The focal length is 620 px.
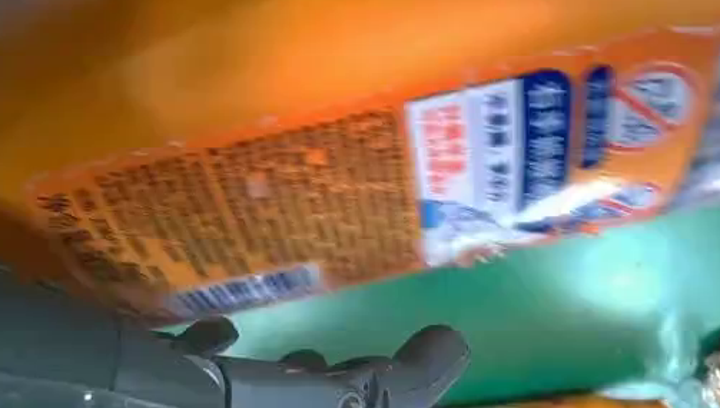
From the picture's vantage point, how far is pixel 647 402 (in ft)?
1.305

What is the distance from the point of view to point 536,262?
0.890 feet

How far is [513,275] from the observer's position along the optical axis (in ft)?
0.917

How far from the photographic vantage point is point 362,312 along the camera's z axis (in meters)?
0.296
